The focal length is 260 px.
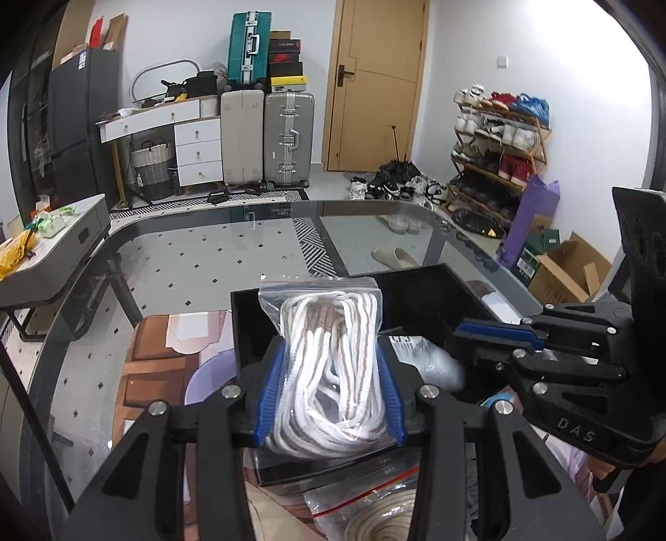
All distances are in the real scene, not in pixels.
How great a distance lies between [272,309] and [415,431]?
0.343 feet

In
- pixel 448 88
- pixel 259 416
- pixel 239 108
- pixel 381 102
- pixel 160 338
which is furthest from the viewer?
pixel 381 102

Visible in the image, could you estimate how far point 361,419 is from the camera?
0.304 ft

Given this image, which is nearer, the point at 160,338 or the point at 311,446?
the point at 311,446

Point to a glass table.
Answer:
[200, 258]

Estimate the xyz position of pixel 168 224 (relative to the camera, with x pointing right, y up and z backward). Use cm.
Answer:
(-31.8, 10.2, -41.8)

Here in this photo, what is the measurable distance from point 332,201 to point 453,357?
42.5cm

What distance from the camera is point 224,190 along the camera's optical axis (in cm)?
170.2

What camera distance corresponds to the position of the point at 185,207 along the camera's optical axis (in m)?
1.492

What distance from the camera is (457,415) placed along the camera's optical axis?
0.065 metres

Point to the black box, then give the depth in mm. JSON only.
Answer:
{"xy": [421, 300], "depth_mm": 213}

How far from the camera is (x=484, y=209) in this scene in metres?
1.378

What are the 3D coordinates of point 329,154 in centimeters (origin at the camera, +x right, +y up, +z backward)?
(-1.9, 115.0, -221.1)

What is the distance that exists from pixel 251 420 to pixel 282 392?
2.9 centimetres

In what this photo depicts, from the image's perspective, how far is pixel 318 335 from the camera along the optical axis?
0.407 ft

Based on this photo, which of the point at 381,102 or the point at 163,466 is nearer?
the point at 163,466

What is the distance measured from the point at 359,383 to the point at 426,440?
0.045 meters

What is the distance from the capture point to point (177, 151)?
1415mm

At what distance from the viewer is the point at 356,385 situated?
10.4cm
